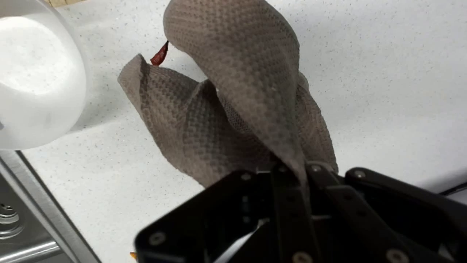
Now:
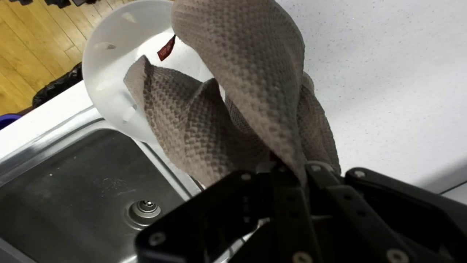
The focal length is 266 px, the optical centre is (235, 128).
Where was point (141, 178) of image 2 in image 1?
out of view
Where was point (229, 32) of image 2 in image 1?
moved
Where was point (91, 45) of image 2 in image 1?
out of view
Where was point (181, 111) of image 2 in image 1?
moved
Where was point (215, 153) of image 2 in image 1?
moved
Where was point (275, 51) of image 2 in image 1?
moved
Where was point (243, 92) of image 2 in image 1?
moved
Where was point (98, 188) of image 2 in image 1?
out of view
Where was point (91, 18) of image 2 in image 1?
out of view
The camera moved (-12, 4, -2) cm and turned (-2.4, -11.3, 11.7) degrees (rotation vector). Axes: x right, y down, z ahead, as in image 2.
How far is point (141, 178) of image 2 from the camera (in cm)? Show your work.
In image 1: out of view, so can't triangulate
Depth: about 67.9 cm
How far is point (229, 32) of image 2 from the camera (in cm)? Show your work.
In image 1: it moved, so can't triangulate
Depth: about 14.4 cm
